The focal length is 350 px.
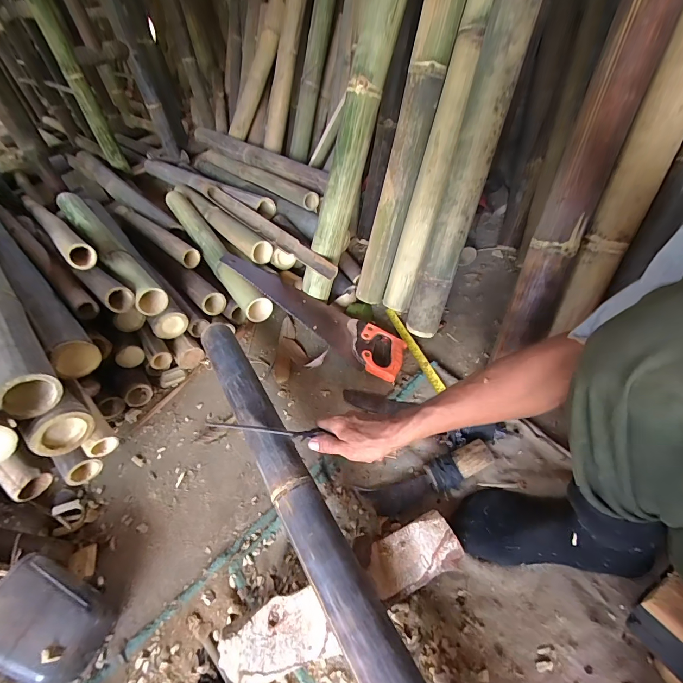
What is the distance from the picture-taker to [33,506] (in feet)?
2.002

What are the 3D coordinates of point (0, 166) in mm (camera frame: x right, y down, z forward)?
(-1939, -997, 1981)

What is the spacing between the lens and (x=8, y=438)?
456 mm

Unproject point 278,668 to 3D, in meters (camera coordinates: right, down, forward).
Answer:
(-0.075, 0.388, 0.414)

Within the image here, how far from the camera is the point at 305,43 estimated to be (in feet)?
3.882

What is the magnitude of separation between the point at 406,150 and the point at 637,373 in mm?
634

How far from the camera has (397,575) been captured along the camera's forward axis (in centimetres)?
46.5

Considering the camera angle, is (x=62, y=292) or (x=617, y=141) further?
(x=62, y=292)

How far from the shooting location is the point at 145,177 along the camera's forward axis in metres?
1.607

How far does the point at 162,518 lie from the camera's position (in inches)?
23.34

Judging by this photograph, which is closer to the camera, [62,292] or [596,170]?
[596,170]

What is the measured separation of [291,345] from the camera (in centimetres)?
83.2

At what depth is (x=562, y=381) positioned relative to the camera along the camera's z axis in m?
0.401

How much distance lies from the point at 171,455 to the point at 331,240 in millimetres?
549

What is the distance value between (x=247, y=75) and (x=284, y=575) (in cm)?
190.0

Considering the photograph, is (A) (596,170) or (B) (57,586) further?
(A) (596,170)

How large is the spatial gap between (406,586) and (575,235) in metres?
0.552

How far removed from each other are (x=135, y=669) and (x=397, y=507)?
41.2 cm

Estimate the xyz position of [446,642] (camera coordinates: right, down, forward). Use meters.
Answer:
(0.136, 0.392, 0.453)

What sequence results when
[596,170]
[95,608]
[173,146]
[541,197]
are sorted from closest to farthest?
[95,608], [596,170], [541,197], [173,146]

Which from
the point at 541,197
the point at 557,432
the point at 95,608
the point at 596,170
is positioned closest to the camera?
the point at 95,608

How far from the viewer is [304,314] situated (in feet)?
2.616

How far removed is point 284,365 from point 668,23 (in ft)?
2.568
